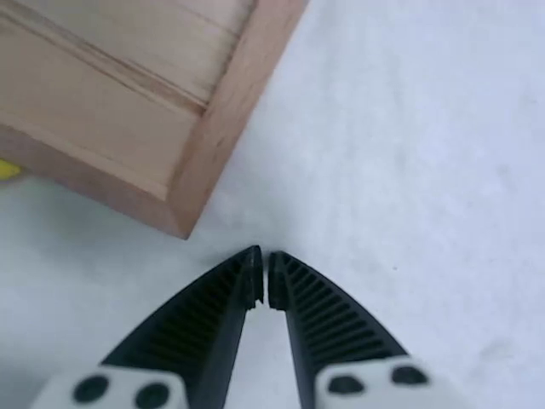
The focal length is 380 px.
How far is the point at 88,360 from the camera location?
5.67 inches

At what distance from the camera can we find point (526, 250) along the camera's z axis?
0.120 meters

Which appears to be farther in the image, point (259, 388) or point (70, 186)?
point (259, 388)

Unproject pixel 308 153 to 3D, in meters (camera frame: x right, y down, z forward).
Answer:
(0.007, -0.015, 0.109)

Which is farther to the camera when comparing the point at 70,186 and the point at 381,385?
the point at 70,186

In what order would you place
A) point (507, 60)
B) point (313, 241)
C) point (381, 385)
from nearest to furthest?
point (381, 385) → point (507, 60) → point (313, 241)

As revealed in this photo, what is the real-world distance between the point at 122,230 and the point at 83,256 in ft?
0.057

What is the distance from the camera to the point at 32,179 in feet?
0.375

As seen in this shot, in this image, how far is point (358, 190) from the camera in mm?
114

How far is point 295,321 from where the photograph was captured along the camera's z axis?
0.094 meters

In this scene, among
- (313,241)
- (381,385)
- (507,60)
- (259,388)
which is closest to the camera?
(381,385)

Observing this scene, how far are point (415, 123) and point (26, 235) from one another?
12.3 centimetres

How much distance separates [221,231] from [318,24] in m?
0.065

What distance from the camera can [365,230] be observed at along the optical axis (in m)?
0.119

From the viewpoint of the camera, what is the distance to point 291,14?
91mm

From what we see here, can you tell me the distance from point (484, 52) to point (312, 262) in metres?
0.075

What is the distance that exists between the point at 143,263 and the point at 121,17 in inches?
2.86

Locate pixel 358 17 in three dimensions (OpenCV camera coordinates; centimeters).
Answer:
(1.9, -4.6, 9.5)

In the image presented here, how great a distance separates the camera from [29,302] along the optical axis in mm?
134

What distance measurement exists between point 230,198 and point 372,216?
44mm

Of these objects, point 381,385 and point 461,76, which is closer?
point 381,385

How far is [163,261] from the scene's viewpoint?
12.5 cm

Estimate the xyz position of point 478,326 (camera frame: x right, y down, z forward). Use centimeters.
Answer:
(6.7, 4.2, 13.3)
